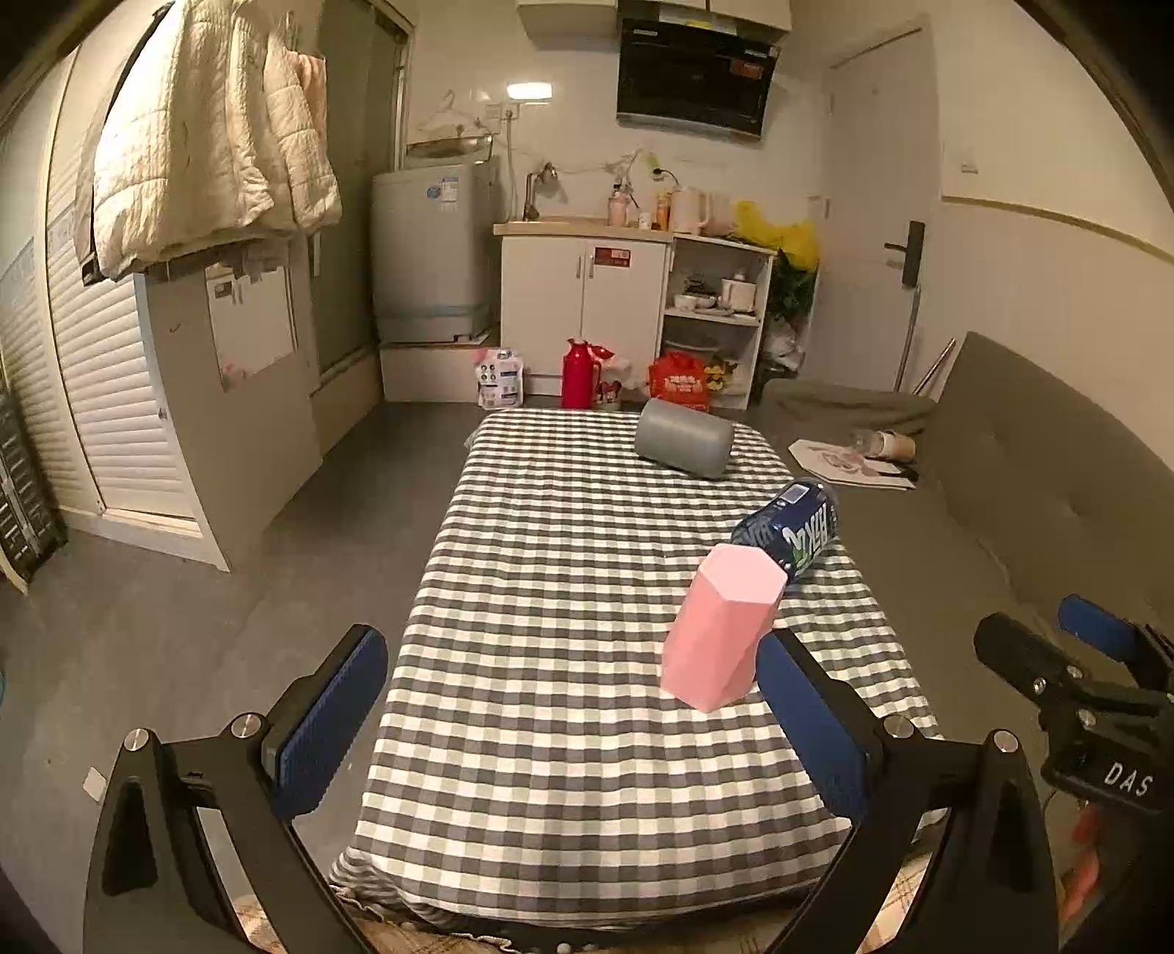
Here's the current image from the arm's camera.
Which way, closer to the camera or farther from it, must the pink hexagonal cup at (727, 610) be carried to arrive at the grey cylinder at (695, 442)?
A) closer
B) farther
B

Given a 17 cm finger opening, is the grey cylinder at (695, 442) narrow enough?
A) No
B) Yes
B

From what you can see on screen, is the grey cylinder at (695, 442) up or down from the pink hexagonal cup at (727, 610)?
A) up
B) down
A

